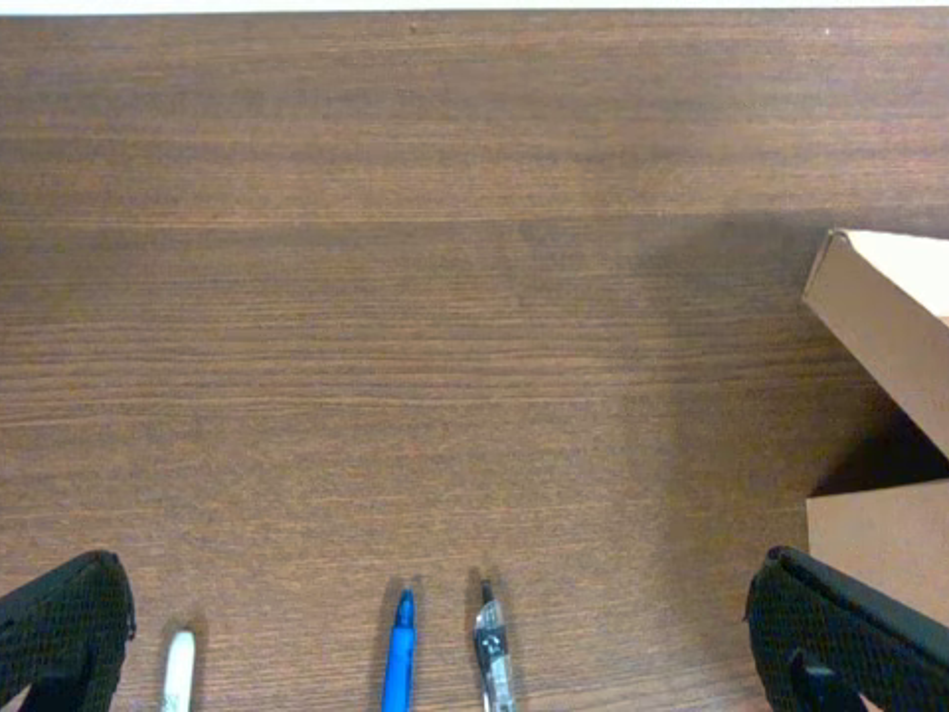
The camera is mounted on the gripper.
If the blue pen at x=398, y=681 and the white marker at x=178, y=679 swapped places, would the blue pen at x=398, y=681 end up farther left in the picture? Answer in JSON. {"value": "yes"}
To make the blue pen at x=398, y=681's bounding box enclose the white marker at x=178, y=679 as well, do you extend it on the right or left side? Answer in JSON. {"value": "left"}
